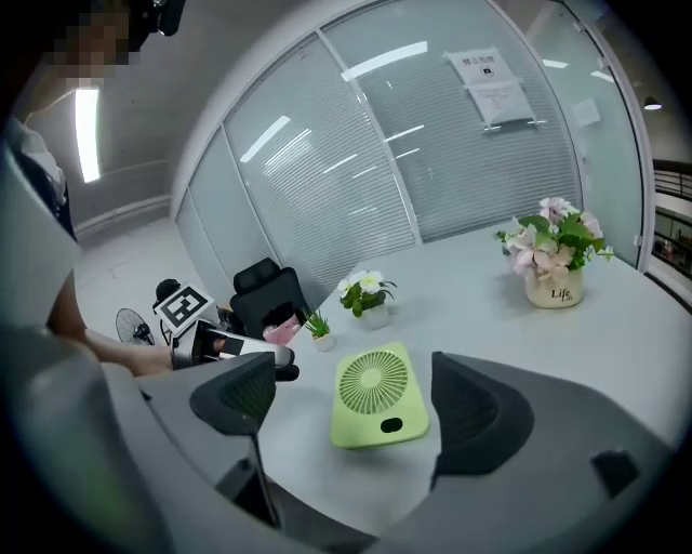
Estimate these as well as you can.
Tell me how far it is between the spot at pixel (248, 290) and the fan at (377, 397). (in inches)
Around 45.7 inches, point to point.
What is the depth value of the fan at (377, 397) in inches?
Close to 7.8 inches.
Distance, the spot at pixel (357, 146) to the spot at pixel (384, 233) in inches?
They're about 20.1 inches apart.
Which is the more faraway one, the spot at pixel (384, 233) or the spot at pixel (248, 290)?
The spot at pixel (248, 290) sits farther back.
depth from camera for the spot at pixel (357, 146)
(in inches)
Around 29.9 inches.
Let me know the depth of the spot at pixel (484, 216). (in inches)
27.1 inches.
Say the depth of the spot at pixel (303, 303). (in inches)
Its depth is about 45.3 inches.
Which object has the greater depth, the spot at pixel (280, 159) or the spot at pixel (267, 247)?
The spot at pixel (267, 247) sits farther back.
